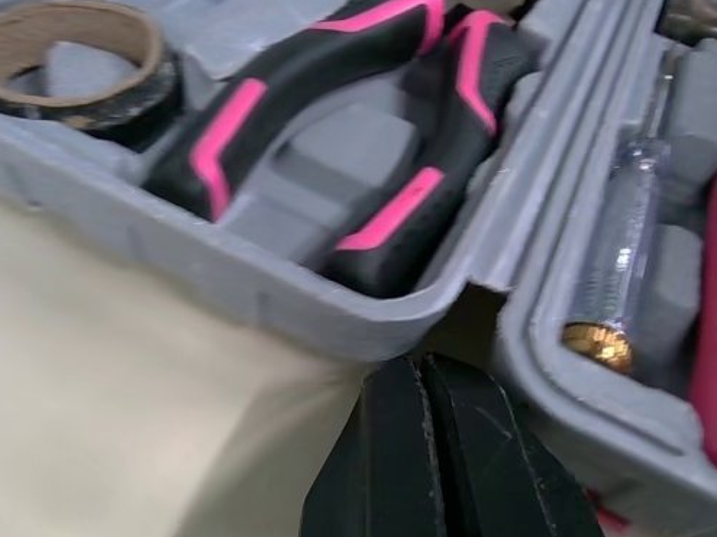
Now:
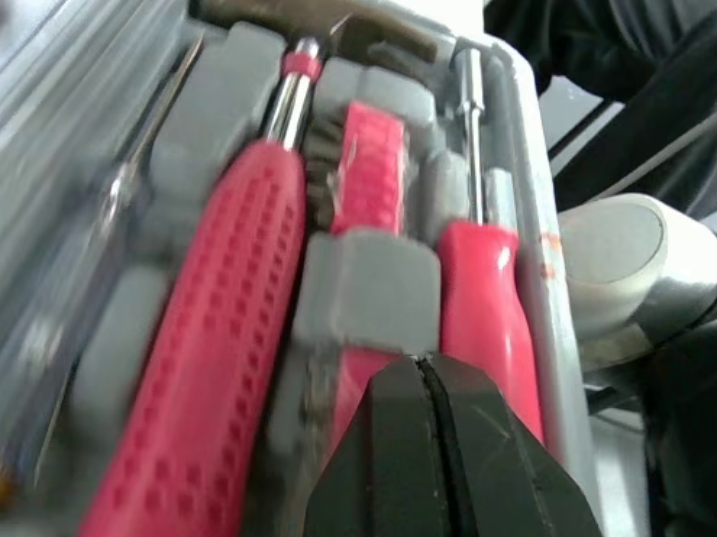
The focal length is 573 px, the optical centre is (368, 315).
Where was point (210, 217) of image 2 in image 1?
out of view
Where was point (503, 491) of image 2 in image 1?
on the gripper
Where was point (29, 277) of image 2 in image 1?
[619, 214]
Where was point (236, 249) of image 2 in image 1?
out of view
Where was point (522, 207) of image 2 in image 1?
out of view
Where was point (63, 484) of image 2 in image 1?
[671, 380]
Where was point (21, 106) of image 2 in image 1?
[584, 86]
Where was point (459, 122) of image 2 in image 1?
out of view
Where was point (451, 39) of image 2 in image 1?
out of view
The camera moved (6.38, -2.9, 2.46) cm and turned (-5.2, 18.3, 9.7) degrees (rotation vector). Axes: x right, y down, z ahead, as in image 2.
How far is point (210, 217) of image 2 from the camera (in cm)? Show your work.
In image 1: out of view, so can't triangulate
Depth ≈ 11.2 cm
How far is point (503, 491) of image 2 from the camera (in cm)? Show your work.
In image 1: it moves with the camera, so can't triangulate
Depth ≈ 6.0 cm
